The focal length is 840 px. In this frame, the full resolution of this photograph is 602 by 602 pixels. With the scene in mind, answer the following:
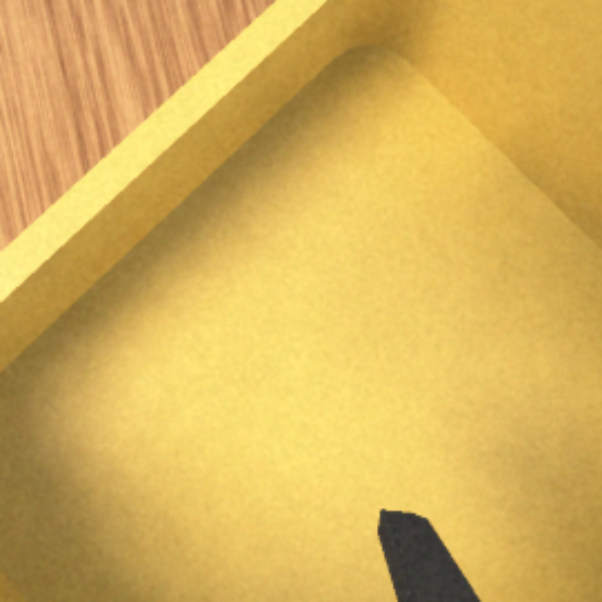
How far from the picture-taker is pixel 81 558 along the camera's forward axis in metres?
0.18

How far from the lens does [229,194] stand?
0.20 m

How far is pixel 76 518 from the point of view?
0.597ft

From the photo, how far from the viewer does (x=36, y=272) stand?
0.413ft

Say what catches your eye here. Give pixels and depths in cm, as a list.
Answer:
- bin (325, 358): 19.5 cm

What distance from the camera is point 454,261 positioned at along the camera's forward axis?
203mm

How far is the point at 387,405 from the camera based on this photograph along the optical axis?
0.20 m

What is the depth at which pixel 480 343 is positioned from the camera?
202 millimetres
